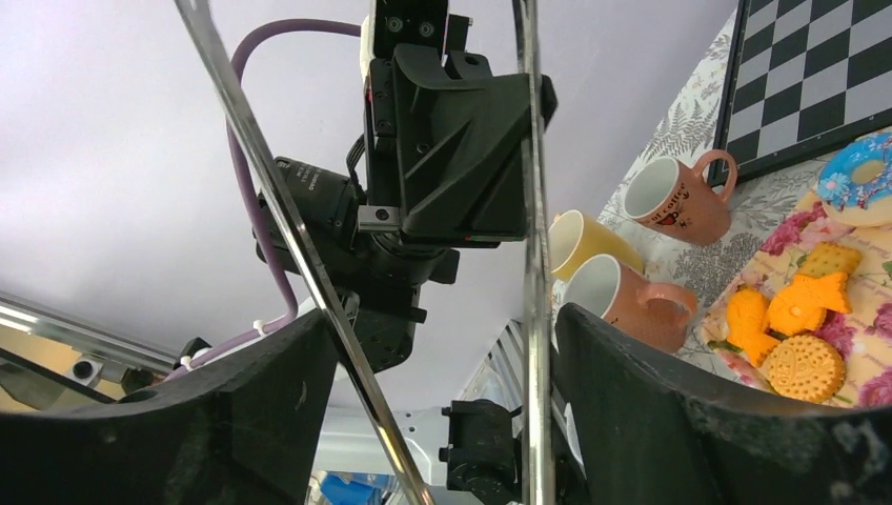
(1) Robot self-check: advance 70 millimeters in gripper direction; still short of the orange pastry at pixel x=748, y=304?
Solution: Yes
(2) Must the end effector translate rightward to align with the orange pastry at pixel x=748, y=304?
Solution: Yes
